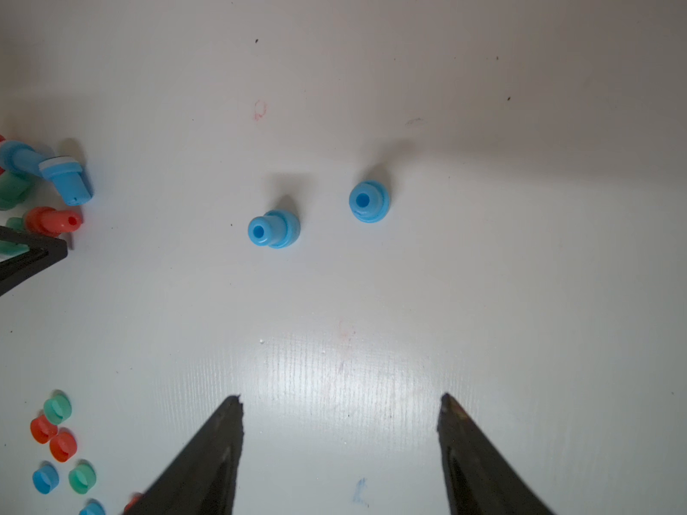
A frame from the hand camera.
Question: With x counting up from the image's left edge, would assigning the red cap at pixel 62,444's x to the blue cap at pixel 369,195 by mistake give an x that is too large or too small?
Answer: Too small

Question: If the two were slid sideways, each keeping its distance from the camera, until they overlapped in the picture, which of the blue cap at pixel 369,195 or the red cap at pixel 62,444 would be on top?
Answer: The blue cap

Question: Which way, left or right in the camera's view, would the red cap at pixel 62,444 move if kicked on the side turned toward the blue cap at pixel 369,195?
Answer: Left

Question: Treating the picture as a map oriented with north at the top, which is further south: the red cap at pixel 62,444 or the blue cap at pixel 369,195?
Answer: The red cap

